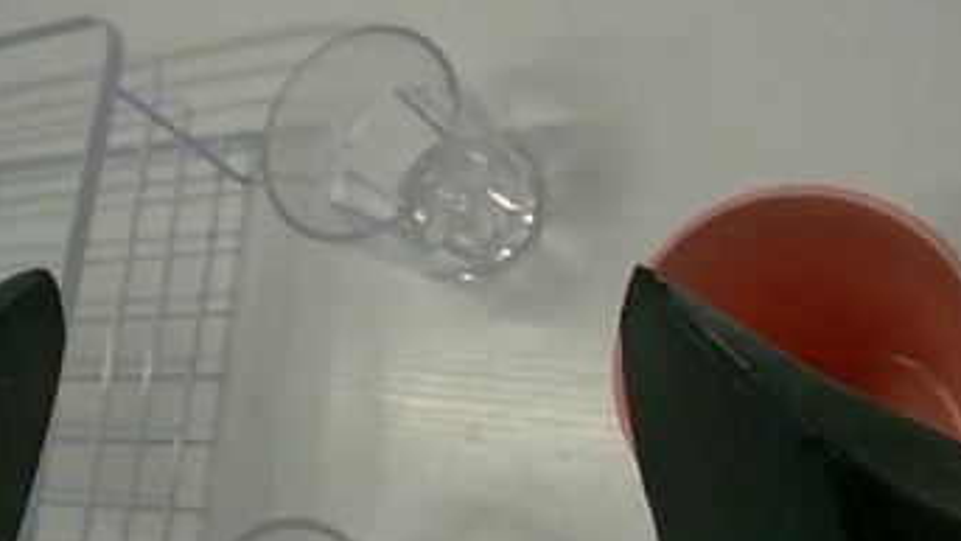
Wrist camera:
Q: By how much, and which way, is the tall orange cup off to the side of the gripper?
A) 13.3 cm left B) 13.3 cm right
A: B
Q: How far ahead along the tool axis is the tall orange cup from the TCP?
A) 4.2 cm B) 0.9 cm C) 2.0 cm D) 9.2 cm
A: D
